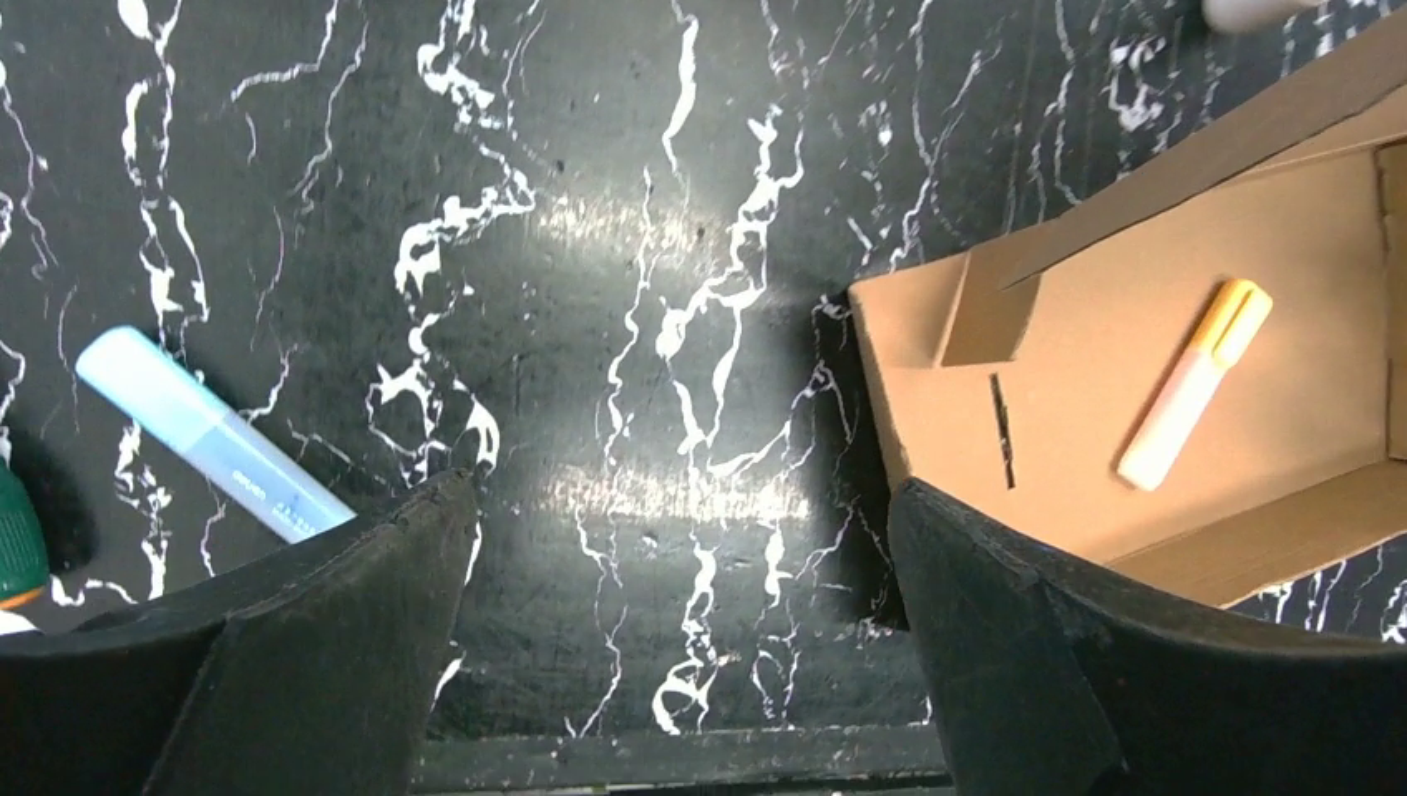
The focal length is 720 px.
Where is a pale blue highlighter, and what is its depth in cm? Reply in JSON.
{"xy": [130, 368], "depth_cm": 24.9}
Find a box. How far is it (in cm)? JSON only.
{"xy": [1301, 211], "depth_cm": 37.8}
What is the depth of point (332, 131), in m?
0.27
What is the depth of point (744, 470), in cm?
32.4
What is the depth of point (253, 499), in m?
0.26
